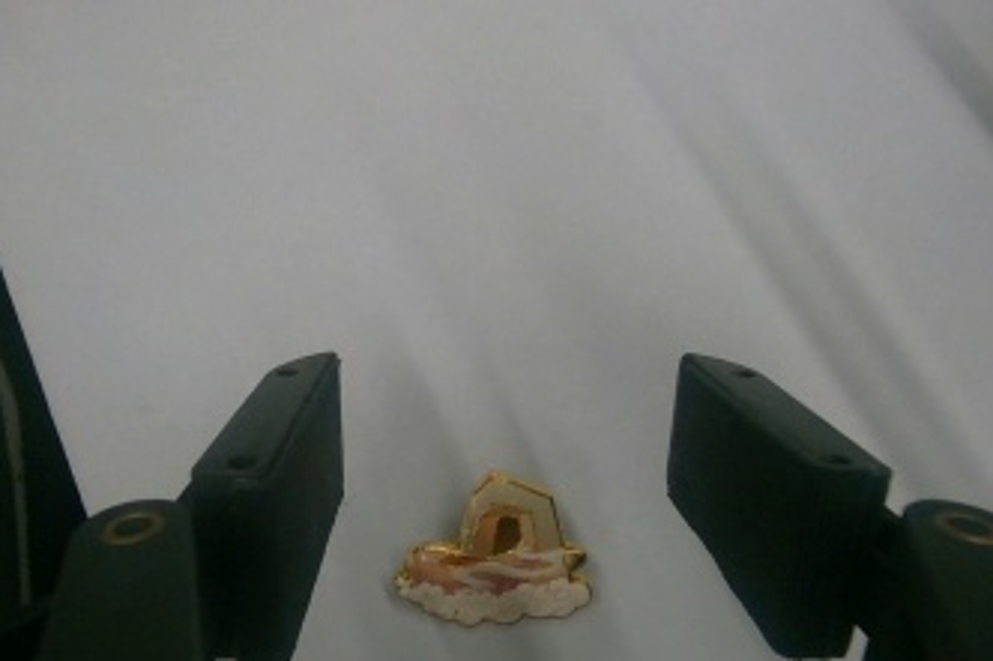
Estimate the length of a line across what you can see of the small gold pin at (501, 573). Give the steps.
Real span ≈ 3.0 cm
Edge pixels: (451, 622), (559, 518)
Apparent span = √((559 − 451)² + (622 − 518)²) = 150 px
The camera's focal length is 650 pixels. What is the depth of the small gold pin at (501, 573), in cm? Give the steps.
Depth = focal length × real span / apparent span = 650 × 3.0 / 150 = 13.0 cm
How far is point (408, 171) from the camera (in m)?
0.16
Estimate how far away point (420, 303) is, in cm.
14.8
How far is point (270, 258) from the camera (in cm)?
15.1
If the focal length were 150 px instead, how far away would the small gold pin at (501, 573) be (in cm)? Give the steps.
Depth = focal length × real span / apparent span = 150 × 3.0 / 150 = 3.0 cm
